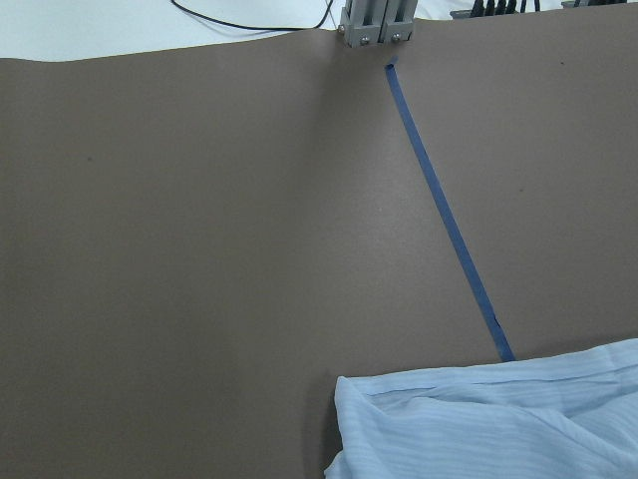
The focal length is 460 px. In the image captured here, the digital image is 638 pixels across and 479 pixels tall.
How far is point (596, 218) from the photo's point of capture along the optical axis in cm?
39.3

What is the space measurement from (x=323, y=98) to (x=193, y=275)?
0.670 feet

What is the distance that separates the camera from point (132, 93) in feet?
1.363

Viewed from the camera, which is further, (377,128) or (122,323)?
(377,128)

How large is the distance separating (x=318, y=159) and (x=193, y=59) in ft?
0.527

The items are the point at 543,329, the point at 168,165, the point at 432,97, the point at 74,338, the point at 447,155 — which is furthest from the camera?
the point at 432,97

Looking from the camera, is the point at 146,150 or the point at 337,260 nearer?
the point at 337,260

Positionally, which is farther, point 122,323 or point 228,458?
point 122,323

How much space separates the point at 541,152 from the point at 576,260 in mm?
108

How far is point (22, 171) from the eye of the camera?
0.372 meters

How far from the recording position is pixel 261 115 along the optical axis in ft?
1.361

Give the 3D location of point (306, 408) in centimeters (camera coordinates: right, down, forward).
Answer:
(-0.9, 11.0, 30.7)

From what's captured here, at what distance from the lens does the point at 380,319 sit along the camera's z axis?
339 millimetres

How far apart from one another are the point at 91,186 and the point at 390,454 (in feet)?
0.983

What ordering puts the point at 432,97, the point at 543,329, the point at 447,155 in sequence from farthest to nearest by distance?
the point at 432,97 > the point at 447,155 > the point at 543,329

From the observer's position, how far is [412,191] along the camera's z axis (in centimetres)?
39.1

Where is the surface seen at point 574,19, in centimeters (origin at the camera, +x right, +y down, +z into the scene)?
(28.1, -24.5, 50.8)

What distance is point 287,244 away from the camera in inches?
14.17

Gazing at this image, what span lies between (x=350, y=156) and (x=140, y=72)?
0.210 meters

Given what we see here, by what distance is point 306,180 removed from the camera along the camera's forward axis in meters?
0.388

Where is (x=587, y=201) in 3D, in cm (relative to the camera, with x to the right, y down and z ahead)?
(23.2, -3.6, 40.0)

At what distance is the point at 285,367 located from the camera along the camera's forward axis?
31.8 centimetres

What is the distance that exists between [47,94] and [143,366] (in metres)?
0.264
